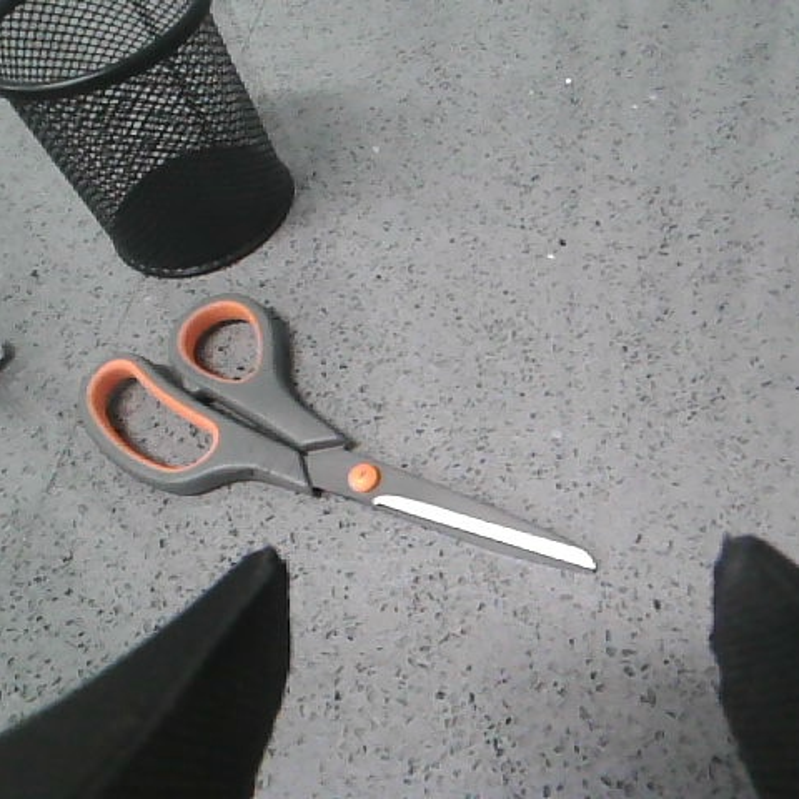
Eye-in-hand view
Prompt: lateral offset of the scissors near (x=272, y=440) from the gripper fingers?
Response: left 8.0 centimeters

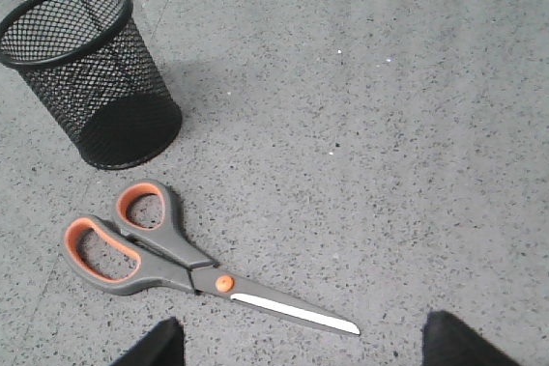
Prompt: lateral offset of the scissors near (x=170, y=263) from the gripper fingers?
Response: left 8.0 centimeters

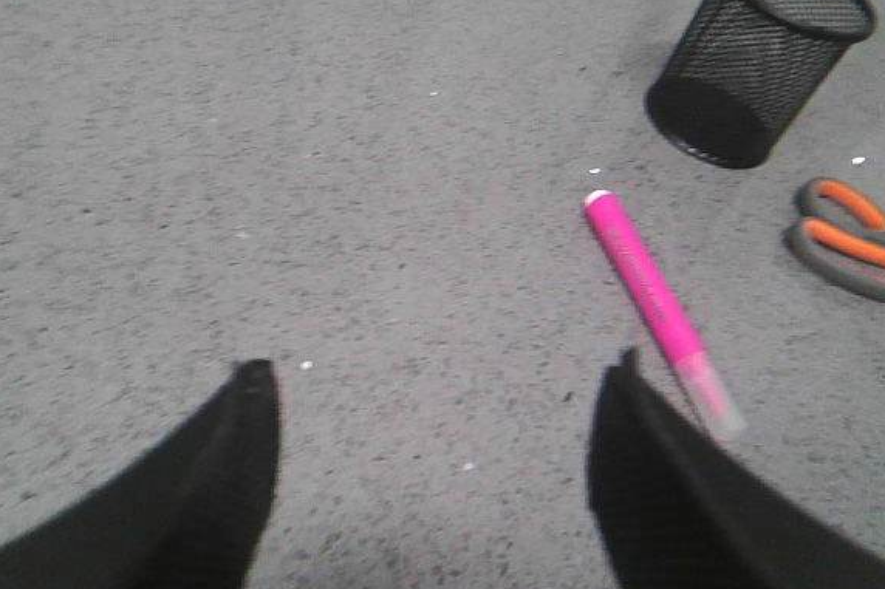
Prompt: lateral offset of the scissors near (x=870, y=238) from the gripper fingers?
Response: right 23.6 centimeters

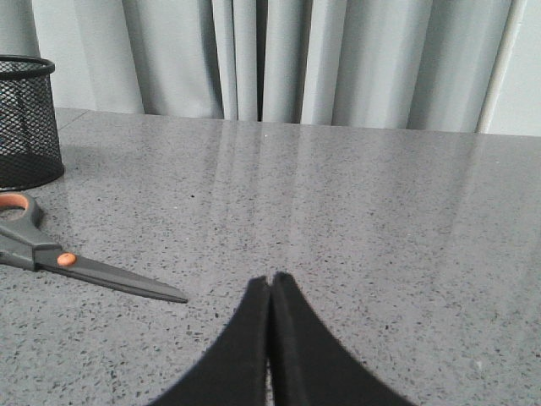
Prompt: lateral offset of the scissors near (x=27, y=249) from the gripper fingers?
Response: left 15.1 centimeters

